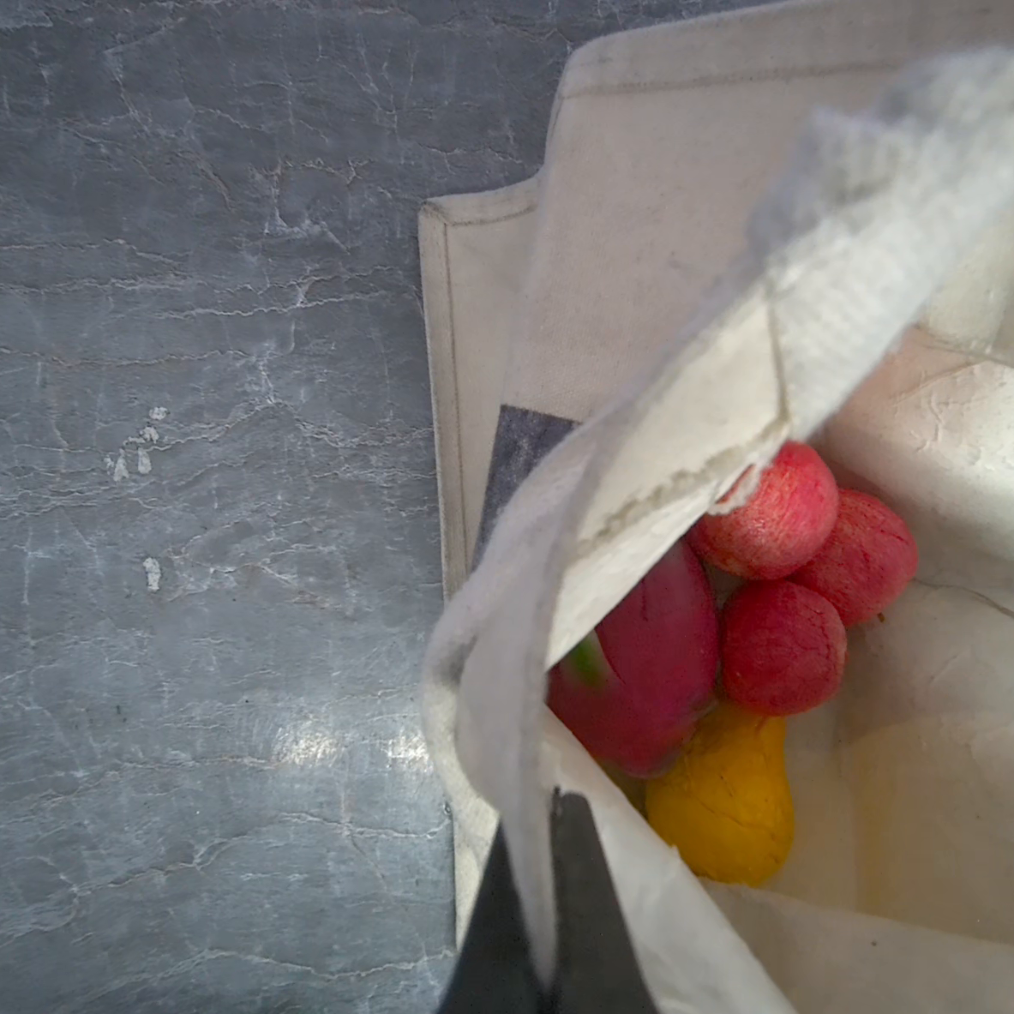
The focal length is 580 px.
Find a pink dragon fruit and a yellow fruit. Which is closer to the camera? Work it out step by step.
Pink dragon fruit: at (644, 678), depth ≈ 21.8 cm
Yellow fruit: at (725, 802), depth ≈ 25.1 cm
Depths: 21.8 < 25.1
Answer: pink dragon fruit
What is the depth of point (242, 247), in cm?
26.2
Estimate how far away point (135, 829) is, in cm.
27.2
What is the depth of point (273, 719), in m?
0.280
